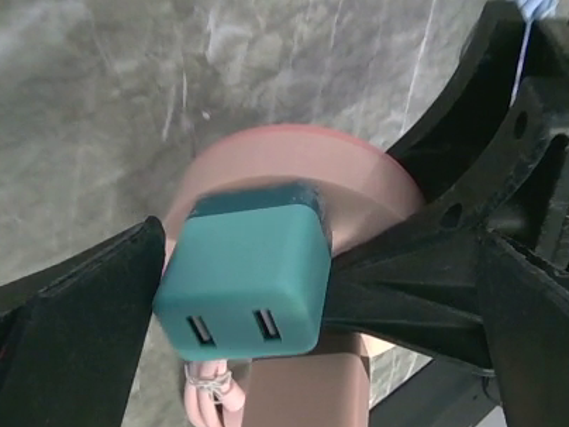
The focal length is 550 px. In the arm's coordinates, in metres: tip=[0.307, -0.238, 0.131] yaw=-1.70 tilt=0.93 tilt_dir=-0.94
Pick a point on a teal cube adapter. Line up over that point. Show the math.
Teal cube adapter: at (244, 285)
Where the gripper would land: (131, 153)
Gap right in the image ~ -0.025 m (as if seen from straight overhead; perspective puts the point's pixel right of the landing spot)
Gap up in the image ~ -0.005 m
Image right, in the arm's axes = (cos(yaw), sin(yaw)) = (cos(-1.70), sin(-1.70)) = (-0.129, -0.992)
Image up, in the arm's axes = (-sin(yaw), cos(yaw)) = (0.992, -0.129)
Move = gap right * image right + gap up * image up = -0.025 * (-0.129, -0.992) + (-0.005) * (0.992, -0.129) = (-0.002, 0.025) m
New position = tip + move = (0.307, -0.238) + (-0.002, 0.025) = (0.305, -0.213) m
Length of the move = sqrt((-0.002)**2 + 0.025**2) = 0.025 m
Already lined up (within 0.02 m)? 0.025 >= 0.02, so no
